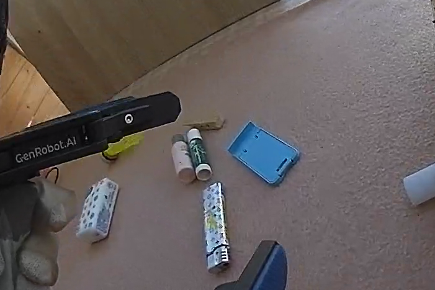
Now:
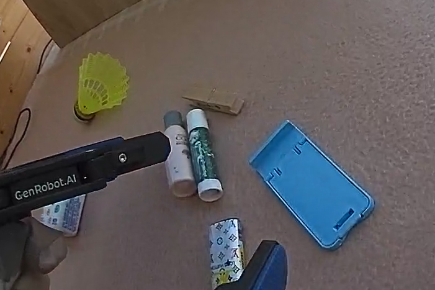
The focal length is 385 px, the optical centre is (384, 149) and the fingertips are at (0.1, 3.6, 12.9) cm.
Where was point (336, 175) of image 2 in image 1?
[278, 143]
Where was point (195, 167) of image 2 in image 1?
[193, 160]
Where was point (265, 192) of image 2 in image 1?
[237, 164]
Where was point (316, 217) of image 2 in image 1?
[266, 169]
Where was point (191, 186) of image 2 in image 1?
[191, 173]
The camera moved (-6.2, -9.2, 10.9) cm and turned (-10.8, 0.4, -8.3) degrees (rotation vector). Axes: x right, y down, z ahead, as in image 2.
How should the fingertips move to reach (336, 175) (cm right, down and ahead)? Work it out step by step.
Match in image 1: (278, 143)
Lens distortion: small
With the camera's turn undone = (278, 143) rotated by (10.8, -0.4, 8.3) degrees = (280, 53)
Parallax in y = 53 − 175 = -122 px
Pixels from centre = 53 − 149 = -96 px
Depth = (focal length × move down − pixels from centre × move ahead) / parallax = (385 × (-9.2) − (-96) × 10.9) / (-122) = (-3542 − (-1046.4)) / (-122) = -2495.6 / (-122) = 20.5 cm
Right of the camera = (x − centre x) × depth / focal length = (336 − 384) × 20.5 / 385 = -2.6 cm
Down from the camera = (y − centre y) × depth / focal length = (175 − 149) × 20.5 / 385 = 1.4 cm
From the fingertips = (right, down, depth) − fingertips = (-2.6, 1.4, 20.5) − (0.1, 3.6, 12.9) = (-2.7, -2.2, 7.6) cm
If I closed now, would that point be between the fingertips? no
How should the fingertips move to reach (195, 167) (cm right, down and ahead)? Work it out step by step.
Match in image 1: (193, 160)
Lens distortion: large, but it has little effect on this depth
With the camera's turn undone = (193, 160) rotated by (10.8, -0.4, 8.3) degrees = (192, 58)
Parallax in y = 58 − 167 = -109 px
Pixels from centre = 58 − 149 = -91 px
Depth = (focal length × move down − pixels from centre × move ahead) / parallax = (385 × (-9.2) − (-91) × 10.9) / (-109) = (-3542 − (-991.9)) / (-109) = -2550.1 / (-109) = 23.4 cm
Right of the camera ≈ -12.5 cm
Down from the camera ≈ 1.2 cm
From the fingertips = (right, down, depth) − fingertips = (-12.5, 1.2, 23.4) − (0.1, 3.6, 12.9) = (-12.6, -2.4, 10.5) cm
If I closed now, would that point be between the fingertips? no
